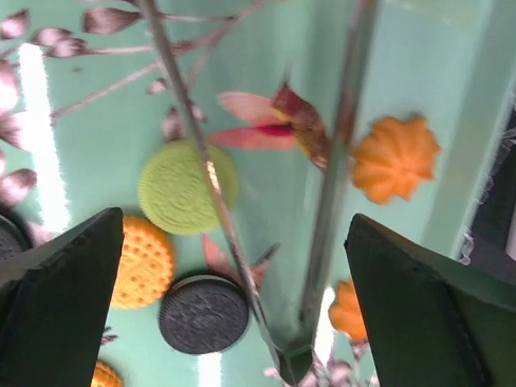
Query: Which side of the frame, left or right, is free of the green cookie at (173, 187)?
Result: right
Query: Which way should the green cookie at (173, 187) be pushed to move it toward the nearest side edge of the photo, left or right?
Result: left
